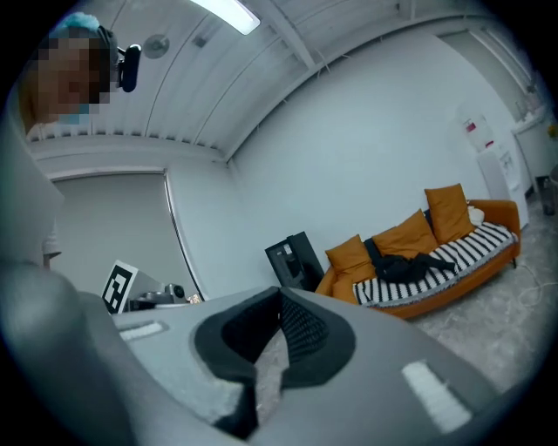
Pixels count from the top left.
(1) Figure out whether pixel (321, 104) or pixel (214, 135) is nearer the camera.
Solution: pixel (321, 104)
(2) Which of these is closer to the viewer: pixel (379, 286) or pixel (263, 268)?
Solution: pixel (379, 286)
(3) Tell me the distance from the viewpoint to pixel (350, 268). Report lengths in centimetres.
Solution: 116
(4) Measure how far pixel (379, 286) and pixel (263, 268) are from each other. Report lengths in centimetres.
Solution: 150
(5) Is pixel (289, 198) in excess of 360 cm from the lens? (Y/N)
Solution: N
(6) Estimate depth: pixel (173, 250). Report lengths in centimetres.
Solution: 129
(7) Could you tell me how far apart pixel (321, 104) and pixel (350, 268) really are (centimetres)?
Solution: 198
